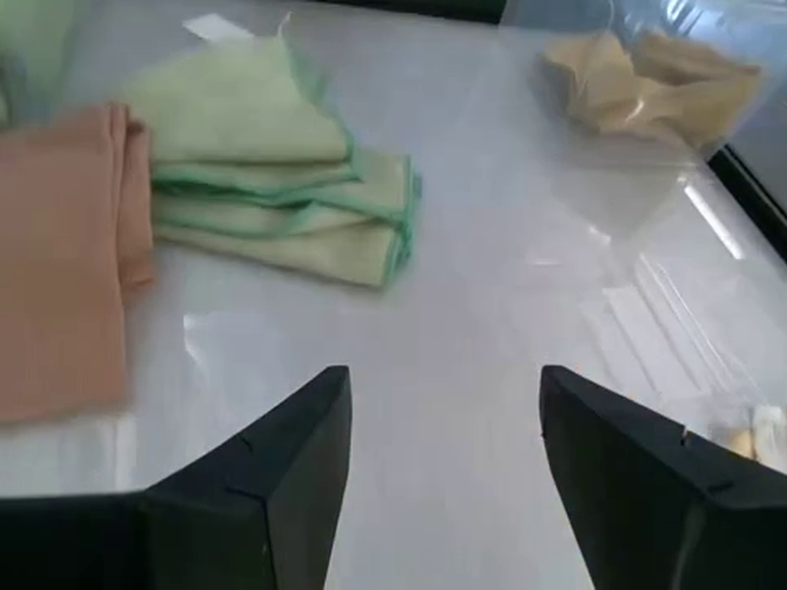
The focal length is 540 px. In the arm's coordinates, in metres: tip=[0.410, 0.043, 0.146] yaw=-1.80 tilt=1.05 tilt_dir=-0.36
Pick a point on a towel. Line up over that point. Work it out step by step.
Towel: pixel (10, 222)
Where the gripper would land: (349, 557)
Error right in the picture ~ -0.163 m
Error up in the picture ~ 0.114 m
Picture right, in the arm's axes = (cos(yaw), sin(yaw)) = (cos(-1.80), sin(-1.80)) = (-0.227, -0.974)
Picture up, in the arm's axes = (-sin(yaw), cos(yaw)) = (0.974, -0.227)
Move = error right * picture right + error up * picture up = -0.163 * (-0.227, -0.974) + 0.114 * (0.974, -0.227) = (0.148, 0.133) m
New position = tip + move = (0.410, 0.043) + (0.148, 0.133) = (0.558, 0.176) m
Distance to move = sqrt(0.148**2 + 0.133**2) = 0.199 m
Lined up to begin with (within 0.02 m)? 0.199 >= 0.02, so no
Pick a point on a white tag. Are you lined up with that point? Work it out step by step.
White tag: pixel (212, 27)
Where the gripper would land: (349, 557)
Error right in the picture ~ -0.141 m
Error up in the picture ~ 0.385 m
Picture right, in the arm's axes = (cos(yaw), sin(yaw)) = (cos(-1.80), sin(-1.80)) = (-0.227, -0.974)
Picture up, in the arm's axes = (-sin(yaw), cos(yaw)) = (0.974, -0.227)
Move = error right * picture right + error up * picture up = -0.141 * (-0.227, -0.974) + 0.385 * (0.974, -0.227) = (0.407, 0.050) m
New position = tip + move = (0.410, 0.043) + (0.407, 0.050) = (0.817, 0.093) m
Distance to move = sqrt(0.407**2 + 0.050**2) = 0.410 m
Lined up (within 0.02 m)? 0.410 >= 0.02, so no
